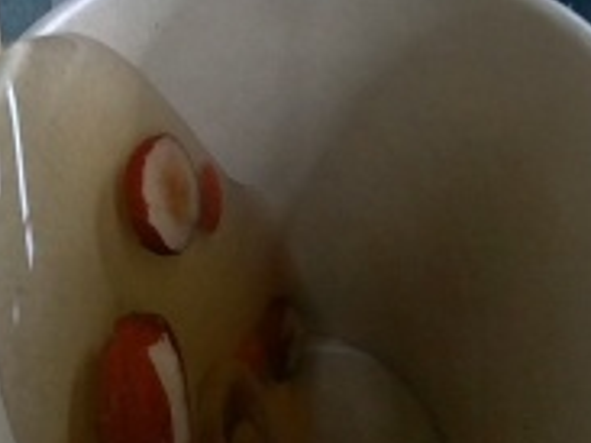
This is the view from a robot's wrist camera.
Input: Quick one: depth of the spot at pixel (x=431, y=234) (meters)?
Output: 0.111 m, roughly.
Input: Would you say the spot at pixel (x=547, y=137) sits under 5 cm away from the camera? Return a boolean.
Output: false
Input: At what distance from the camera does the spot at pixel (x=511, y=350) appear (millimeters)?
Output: About 98 mm from the camera.
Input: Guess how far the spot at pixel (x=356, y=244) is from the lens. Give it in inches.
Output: The camera is 5.0 in from the spot at pixel (x=356, y=244).
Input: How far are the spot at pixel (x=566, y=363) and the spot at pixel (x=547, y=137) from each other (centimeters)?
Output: roughly 2.7 cm
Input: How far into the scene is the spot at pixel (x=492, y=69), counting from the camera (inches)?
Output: The spot at pixel (x=492, y=69) sits about 3.5 in away.
